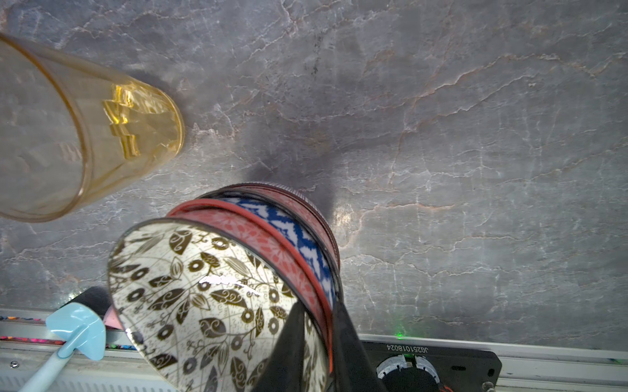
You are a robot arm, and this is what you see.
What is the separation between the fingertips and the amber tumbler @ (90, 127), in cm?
around 13.0 centimeters

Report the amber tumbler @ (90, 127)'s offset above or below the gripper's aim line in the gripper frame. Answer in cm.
up 6.6 centimeters

